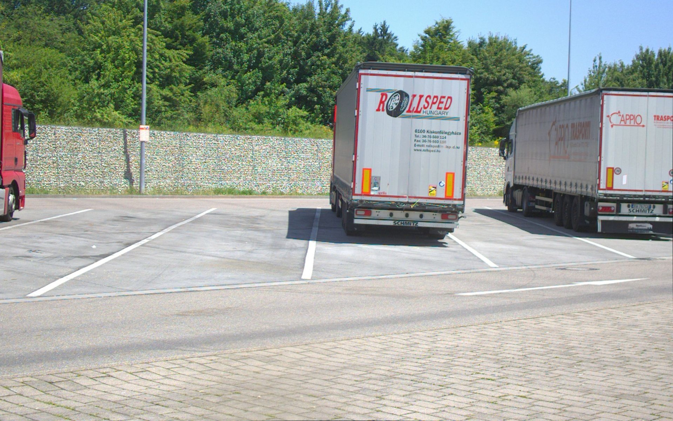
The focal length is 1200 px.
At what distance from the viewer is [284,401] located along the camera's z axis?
762cm

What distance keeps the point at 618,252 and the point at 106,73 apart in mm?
29920

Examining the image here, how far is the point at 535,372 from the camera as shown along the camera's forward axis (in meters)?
9.06

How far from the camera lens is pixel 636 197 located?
105 ft

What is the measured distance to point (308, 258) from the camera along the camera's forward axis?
22854 mm

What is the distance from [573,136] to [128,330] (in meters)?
26.4

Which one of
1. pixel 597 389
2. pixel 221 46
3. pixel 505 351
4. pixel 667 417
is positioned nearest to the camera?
pixel 667 417

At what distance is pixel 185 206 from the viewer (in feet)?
131

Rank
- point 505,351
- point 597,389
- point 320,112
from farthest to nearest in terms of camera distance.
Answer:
point 320,112, point 505,351, point 597,389

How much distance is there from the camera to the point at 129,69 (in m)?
50.9

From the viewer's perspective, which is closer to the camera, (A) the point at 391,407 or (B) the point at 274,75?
(A) the point at 391,407

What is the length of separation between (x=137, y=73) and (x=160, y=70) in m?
1.74

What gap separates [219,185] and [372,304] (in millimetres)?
36605

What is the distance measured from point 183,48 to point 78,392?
49.8m

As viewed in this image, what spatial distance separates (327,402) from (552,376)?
2.04 m

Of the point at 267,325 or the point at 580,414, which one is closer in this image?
the point at 580,414

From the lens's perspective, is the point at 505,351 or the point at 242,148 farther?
the point at 242,148

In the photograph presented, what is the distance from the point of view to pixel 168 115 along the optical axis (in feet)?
171

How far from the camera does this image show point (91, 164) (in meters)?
46.8

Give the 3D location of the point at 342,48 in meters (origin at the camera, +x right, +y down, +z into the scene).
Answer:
(0.44, -7.93, 60.88)

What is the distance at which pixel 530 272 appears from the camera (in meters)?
21.3

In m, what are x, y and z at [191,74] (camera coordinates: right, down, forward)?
(-6.31, -5.77, 53.11)

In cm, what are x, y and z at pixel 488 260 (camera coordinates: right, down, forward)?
(306, 108, 2381)
